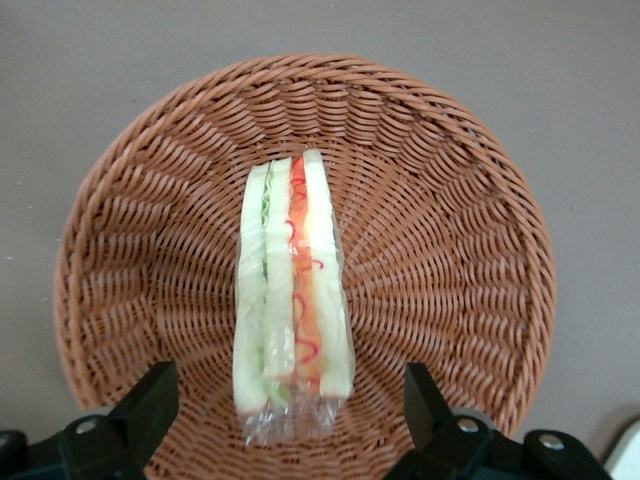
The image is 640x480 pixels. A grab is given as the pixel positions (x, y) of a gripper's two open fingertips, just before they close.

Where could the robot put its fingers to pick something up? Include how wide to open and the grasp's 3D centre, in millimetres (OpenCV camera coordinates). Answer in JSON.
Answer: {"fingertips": [[197, 326], [384, 298]], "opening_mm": 88, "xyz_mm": [-14, 31, 180]}

